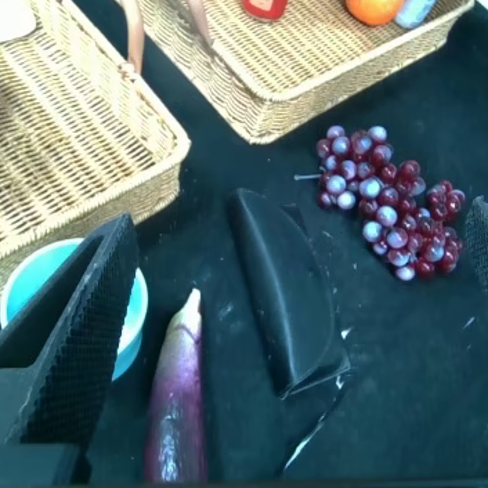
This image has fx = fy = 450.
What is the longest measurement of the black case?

16.8 centimeters.

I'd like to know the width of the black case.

6.4 centimeters.

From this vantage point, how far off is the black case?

35.4 centimeters.

